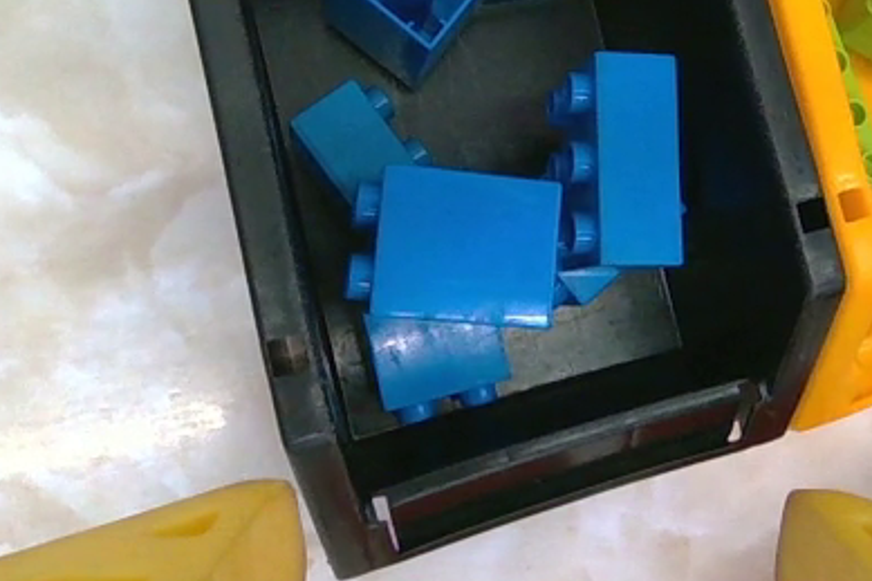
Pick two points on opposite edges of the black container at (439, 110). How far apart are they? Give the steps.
Real span ~ 11.7 cm
Edge pixels: (225, 158), (774, 36)
Span in the image = sqrt((774 - 225)**2 + (158 - 36)**2) = 562 px
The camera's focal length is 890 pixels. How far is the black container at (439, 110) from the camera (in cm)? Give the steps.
Depth = focal length * real span / span in the image = 890 * 11.7 / 562 = 18.5 cm
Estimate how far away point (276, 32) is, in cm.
24.3
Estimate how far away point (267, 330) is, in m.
0.162
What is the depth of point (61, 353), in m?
0.225
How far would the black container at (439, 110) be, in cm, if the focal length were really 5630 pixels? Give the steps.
Depth = focal length * real span / span in the image = 5630 * 11.7 / 562 = 117.2 cm
